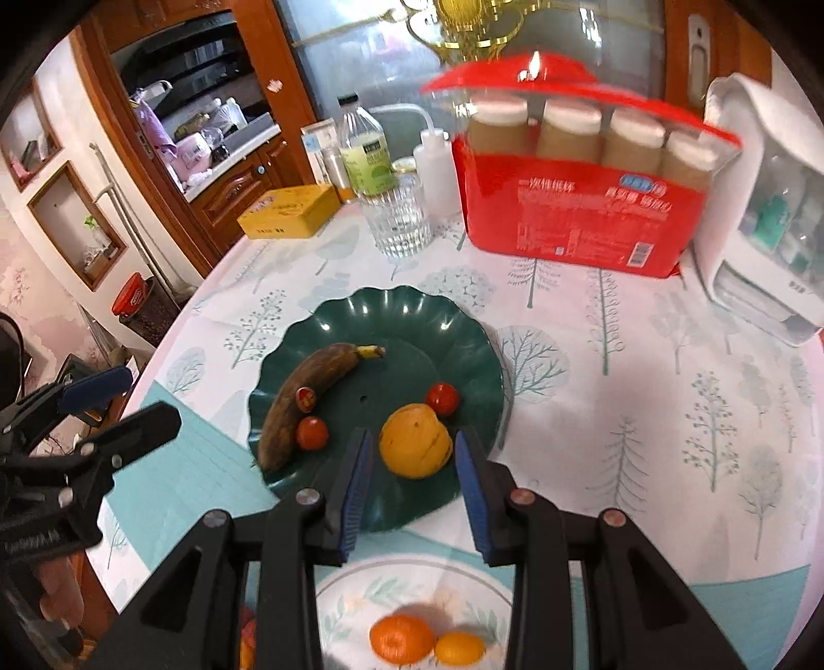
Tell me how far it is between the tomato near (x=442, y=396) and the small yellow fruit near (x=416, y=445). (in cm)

That's roughly 5.6 cm.

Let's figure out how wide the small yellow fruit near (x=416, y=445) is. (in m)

Something like 0.051 m.

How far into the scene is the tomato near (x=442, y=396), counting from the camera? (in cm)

I'd say 25.4 cm.

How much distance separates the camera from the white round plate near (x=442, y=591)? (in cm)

Looks like 19.2 cm.

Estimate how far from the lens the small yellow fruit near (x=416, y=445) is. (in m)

Its depth is about 0.211 m.

